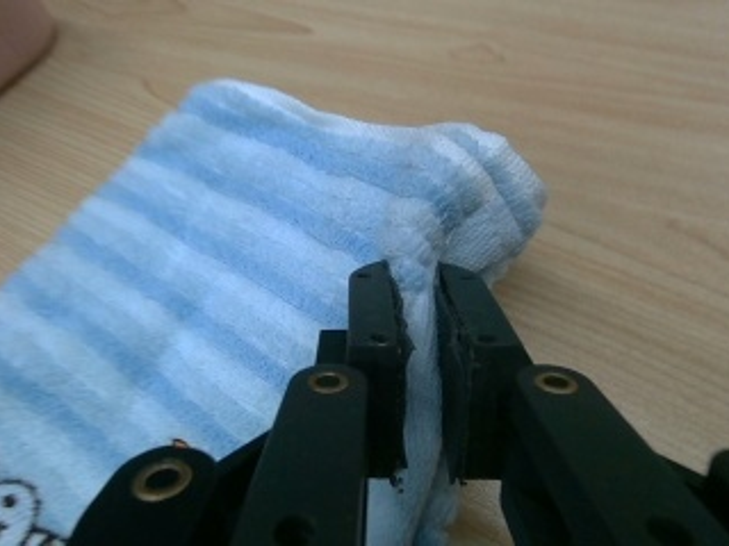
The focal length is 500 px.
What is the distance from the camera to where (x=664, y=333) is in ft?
0.405

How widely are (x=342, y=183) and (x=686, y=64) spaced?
0.136m

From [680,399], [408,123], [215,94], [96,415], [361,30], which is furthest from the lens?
[361,30]

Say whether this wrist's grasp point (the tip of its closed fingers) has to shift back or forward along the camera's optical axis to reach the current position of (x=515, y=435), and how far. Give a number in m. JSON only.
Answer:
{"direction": "back", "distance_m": 0.041}

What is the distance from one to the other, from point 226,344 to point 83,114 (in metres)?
0.162

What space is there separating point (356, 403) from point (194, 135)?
0.363 feet

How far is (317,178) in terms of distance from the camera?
123mm

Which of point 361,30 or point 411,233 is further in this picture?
point 361,30

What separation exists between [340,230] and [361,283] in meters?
0.022

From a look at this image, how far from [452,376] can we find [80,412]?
0.232 feet

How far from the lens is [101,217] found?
0.446 feet

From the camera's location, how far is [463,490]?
0.103 metres

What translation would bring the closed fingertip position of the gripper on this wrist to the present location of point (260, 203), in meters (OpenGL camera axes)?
(-0.036, 0.024, -0.013)

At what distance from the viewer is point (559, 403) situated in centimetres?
6.4

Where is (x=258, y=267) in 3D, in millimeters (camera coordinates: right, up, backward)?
(-24, 1, -112)

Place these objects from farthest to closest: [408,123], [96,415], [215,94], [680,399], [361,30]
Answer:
[361,30] → [408,123] → [215,94] → [680,399] → [96,415]

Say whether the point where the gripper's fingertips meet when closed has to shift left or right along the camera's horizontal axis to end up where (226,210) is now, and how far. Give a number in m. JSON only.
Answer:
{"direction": "left", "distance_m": 0.045}

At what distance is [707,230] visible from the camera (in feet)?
0.445

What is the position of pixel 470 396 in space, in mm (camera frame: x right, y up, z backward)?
(16, -19, -74)

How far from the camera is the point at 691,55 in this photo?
17.0 cm

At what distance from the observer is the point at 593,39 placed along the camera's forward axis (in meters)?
0.182

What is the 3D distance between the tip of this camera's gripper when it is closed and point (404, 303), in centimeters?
1.8

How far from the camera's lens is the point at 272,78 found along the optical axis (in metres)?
0.199

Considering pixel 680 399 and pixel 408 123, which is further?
pixel 408 123

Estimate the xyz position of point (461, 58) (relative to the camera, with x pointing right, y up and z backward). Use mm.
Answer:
(37, 82, -188)

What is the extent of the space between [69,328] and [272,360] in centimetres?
4.8
